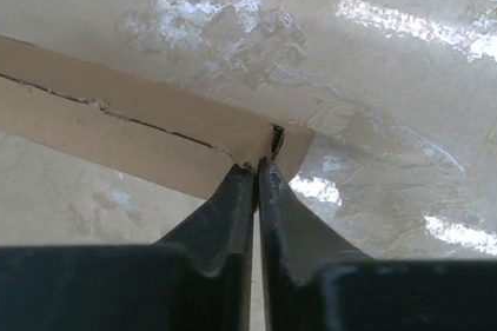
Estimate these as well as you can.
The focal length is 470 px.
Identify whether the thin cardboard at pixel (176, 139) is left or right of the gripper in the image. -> Left.
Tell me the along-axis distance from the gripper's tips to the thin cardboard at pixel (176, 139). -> Approximately 0.010m.
